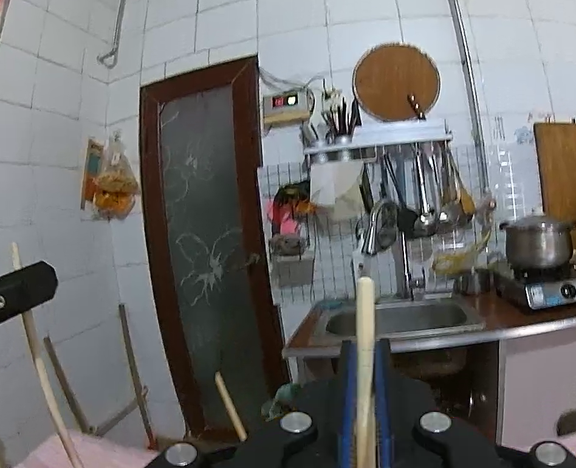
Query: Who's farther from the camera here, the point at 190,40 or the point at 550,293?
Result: point at 190,40
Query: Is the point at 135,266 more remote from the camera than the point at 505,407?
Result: Yes.
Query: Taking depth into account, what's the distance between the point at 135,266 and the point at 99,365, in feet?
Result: 1.8
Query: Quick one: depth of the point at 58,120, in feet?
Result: 4.9
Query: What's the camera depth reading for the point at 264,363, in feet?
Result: 5.5
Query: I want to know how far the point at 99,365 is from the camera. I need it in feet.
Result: 5.3
